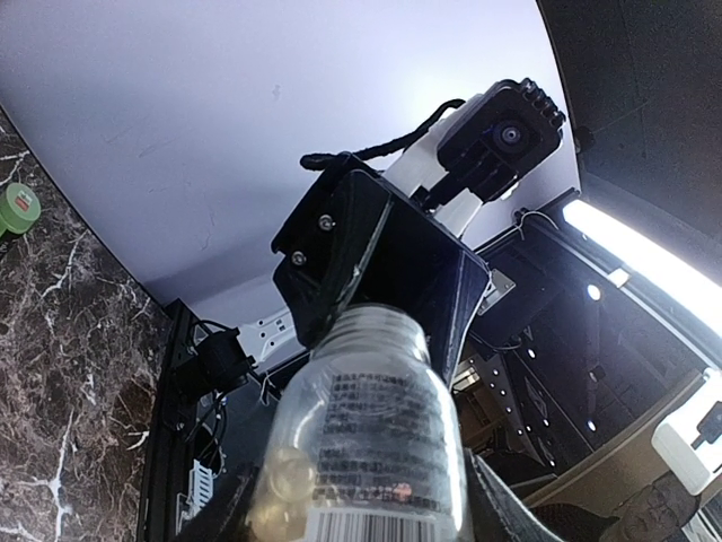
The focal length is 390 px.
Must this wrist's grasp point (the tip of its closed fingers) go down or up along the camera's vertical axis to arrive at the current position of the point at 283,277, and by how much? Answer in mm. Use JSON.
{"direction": "up", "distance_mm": 52}

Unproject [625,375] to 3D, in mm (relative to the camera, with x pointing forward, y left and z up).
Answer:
(3477, -3070, -1143)

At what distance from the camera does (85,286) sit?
1.577 feet

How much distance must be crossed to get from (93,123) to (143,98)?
0.340 feet

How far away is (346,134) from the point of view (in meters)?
0.66

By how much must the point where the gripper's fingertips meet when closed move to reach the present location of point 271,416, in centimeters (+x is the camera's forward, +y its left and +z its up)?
(73.6, 18.3, -27.1)

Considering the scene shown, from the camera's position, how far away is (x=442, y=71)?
63.6 cm

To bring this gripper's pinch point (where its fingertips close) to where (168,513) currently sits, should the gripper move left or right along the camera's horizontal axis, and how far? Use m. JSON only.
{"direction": "left", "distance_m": 0.233}

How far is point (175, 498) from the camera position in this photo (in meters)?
0.41

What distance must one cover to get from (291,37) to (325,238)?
1.790ft

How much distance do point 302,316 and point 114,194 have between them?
649mm

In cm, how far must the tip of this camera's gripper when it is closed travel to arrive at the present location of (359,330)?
4.2

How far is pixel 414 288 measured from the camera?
0.19 metres

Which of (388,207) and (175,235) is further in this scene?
(175,235)

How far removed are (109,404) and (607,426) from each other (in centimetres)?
538.5

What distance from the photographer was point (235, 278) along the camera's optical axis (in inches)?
29.43

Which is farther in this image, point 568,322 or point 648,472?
point 568,322

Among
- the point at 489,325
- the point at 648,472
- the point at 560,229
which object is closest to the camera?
the point at 560,229

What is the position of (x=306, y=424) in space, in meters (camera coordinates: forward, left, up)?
(0.079, 0.010, -0.032)

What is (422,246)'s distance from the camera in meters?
0.18

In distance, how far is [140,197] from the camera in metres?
0.62

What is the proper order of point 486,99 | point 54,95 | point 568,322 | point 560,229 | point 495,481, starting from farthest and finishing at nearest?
point 568,322 → point 560,229 → point 54,95 → point 486,99 → point 495,481

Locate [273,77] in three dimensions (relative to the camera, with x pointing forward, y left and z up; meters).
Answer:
(0.584, 0.129, 0.327)

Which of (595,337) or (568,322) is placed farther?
(568,322)

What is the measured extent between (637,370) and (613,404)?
2.512ft

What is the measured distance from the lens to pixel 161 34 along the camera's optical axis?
0.50 metres

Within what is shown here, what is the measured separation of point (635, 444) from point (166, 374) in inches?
104.55
